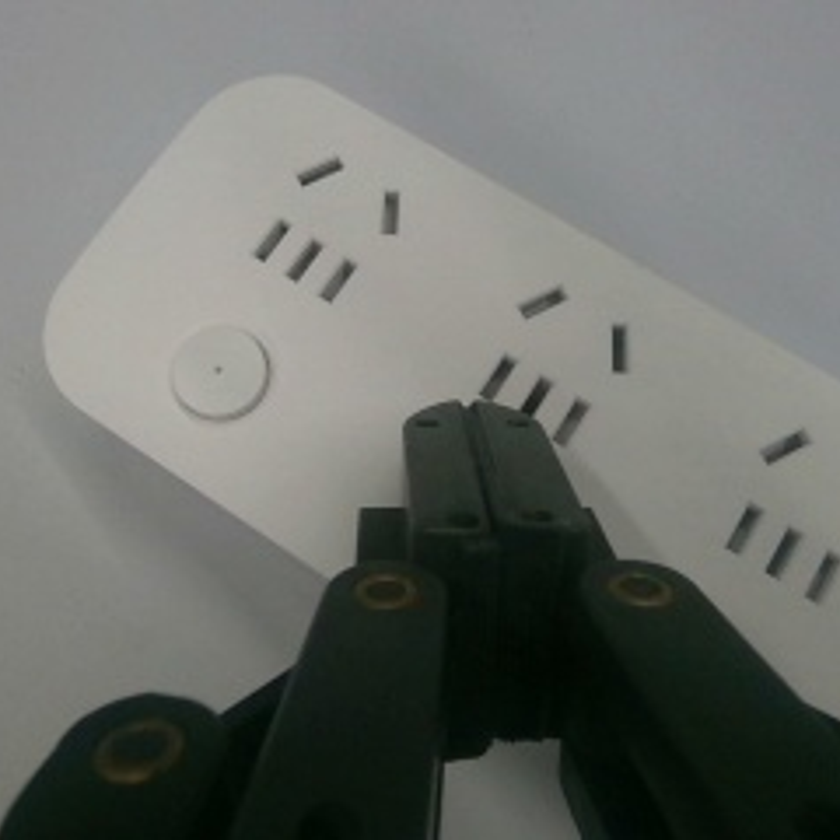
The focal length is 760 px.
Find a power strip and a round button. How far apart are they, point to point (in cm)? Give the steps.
Power strip: pixel (316, 288), depth ≈ 12.0 cm
Round button: pixel (218, 369), depth ≈ 11.6 cm
Gap across the image ≈ 2.0 cm
Depth gap = 12.0 - 11.6 = 0.4 cm
Distance = √(gap across the image² + depth gap²) = √(2.0² + 0.4²) = 2.0 cm
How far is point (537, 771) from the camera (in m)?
0.131
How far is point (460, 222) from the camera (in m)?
0.123
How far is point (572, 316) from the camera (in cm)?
11.8
